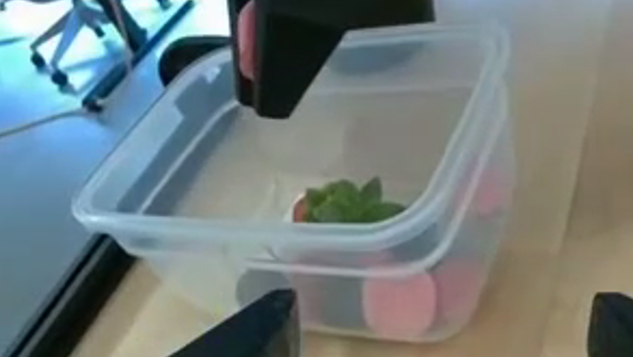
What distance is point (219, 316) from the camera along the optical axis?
0.352 meters

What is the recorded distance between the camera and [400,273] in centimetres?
23.6

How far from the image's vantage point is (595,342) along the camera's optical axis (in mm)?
99

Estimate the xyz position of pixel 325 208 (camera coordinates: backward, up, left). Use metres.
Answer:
(-0.315, -0.014, -0.005)

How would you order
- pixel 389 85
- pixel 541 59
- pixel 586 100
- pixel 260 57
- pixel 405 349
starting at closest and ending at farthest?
pixel 260 57 < pixel 405 349 < pixel 389 85 < pixel 586 100 < pixel 541 59

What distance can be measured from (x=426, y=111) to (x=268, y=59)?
0.115 m

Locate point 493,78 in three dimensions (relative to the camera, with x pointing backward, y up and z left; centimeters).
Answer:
(-25.8, 3.7, -6.7)

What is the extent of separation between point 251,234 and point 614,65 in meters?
0.234

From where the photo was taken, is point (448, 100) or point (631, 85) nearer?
point (448, 100)

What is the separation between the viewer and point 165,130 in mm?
350

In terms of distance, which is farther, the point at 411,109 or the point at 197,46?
the point at 197,46

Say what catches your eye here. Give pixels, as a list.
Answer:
- tupperware (331, 219)

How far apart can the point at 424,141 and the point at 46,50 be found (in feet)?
10.734

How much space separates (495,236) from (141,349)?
18.6 cm

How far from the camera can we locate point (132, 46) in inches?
113.70

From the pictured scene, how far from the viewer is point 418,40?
0.305 m

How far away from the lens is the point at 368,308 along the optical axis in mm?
271

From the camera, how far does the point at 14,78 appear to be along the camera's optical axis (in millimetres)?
3315
